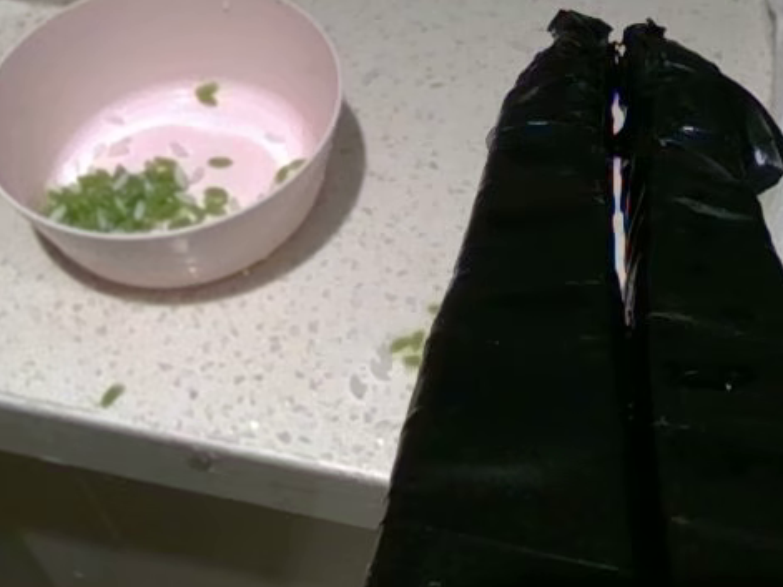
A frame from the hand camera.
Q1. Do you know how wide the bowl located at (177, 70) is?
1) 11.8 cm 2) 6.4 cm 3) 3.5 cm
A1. 1

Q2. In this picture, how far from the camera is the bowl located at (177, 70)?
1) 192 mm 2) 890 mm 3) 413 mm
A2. 3

